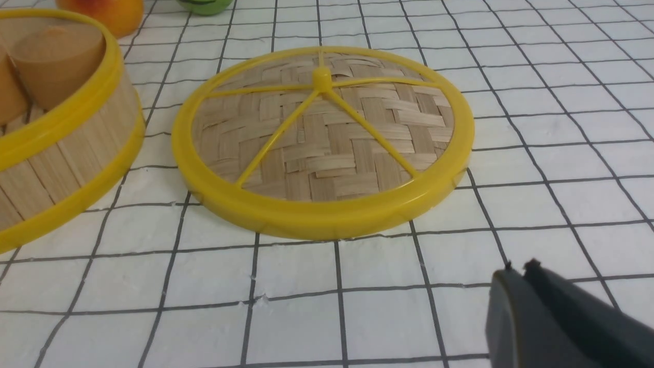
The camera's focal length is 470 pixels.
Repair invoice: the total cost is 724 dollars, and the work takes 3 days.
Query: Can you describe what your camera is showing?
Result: A round woven lid with a yellow rim lies on a white cloth with a dark grid, next to a yellow-rimmed container holding brown items.
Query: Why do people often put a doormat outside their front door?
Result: To wipe dirt off shoes
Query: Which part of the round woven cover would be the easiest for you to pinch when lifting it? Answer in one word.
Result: Knob
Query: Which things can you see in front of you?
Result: I can see a woven lid, a round container with brown items inside, parts of an orange object and a green object, and a checked cloth.
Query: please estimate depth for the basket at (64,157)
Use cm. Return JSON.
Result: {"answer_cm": 29.5}
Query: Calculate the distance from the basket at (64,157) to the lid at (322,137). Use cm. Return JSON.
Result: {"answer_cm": 16.1}
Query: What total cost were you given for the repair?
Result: The total cost of the repair is 724 dollars.
